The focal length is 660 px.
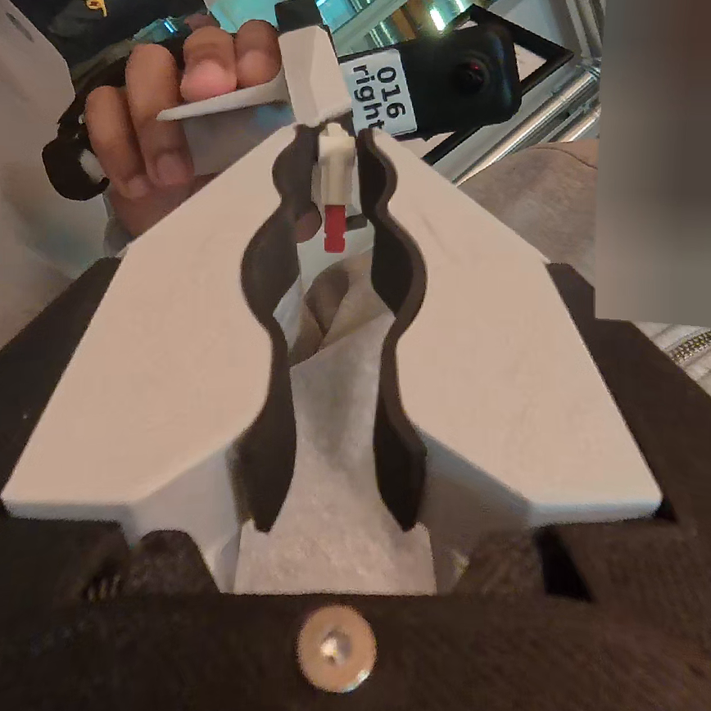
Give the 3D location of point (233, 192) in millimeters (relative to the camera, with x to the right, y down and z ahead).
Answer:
(-20, -28, 106)

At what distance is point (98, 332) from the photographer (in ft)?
0.28

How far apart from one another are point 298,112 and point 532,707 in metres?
0.13

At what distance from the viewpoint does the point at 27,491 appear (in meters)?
0.07

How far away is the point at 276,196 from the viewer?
0.345ft

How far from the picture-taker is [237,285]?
3.54 inches

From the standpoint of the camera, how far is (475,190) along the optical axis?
375 millimetres

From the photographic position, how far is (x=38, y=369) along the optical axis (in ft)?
0.26

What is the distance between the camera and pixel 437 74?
27.8cm

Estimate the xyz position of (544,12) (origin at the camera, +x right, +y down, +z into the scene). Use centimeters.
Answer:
(97.5, -177.0, 308.5)

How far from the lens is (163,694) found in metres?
0.06

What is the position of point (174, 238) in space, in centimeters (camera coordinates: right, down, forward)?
(-2.7, -1.8, 9.7)

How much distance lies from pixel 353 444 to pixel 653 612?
0.24 meters

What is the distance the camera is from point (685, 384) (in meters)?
0.08
